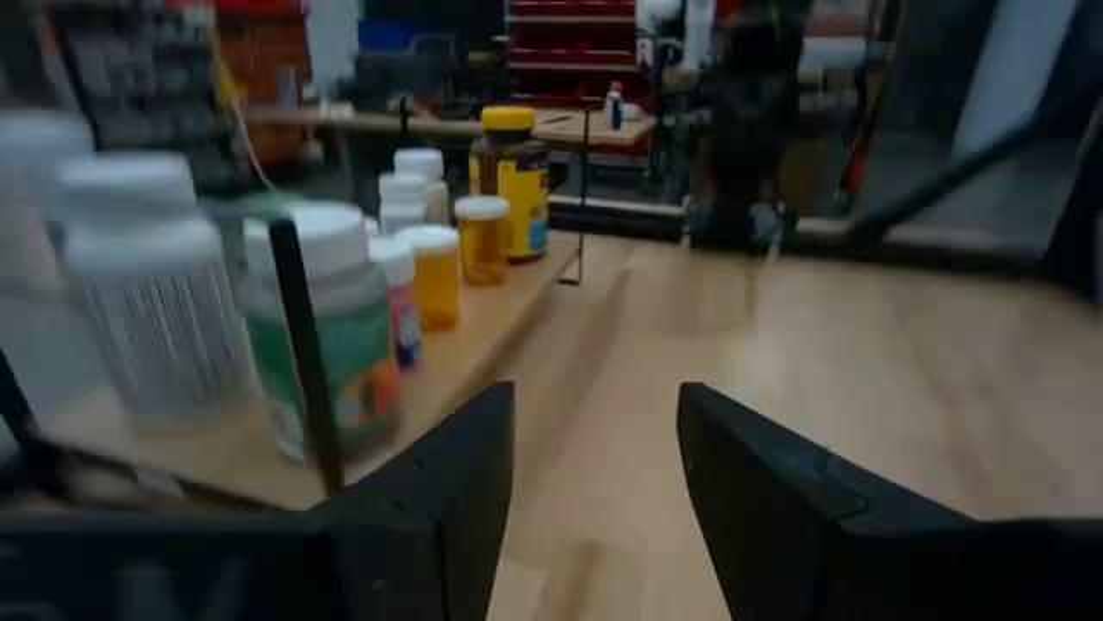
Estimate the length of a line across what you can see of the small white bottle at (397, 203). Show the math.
Physical size ≈ 3.9 cm
Edge pixels: (380, 204), (425, 203)
Apparent size = sqrt((425 - 380)^2 + (204 - 203)^2) = 45 px
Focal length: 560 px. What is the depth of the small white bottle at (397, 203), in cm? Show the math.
Depth = focal length * physical size / apparent size = 560 * 3.9 / 45 = 48.5 cm
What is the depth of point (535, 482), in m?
0.332
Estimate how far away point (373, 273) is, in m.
0.257
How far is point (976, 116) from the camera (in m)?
4.339
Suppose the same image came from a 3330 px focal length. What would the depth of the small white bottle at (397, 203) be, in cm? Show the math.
Depth = focal length * physical size / apparent size = 3330 * 3.9 / 45 = 288.6 cm
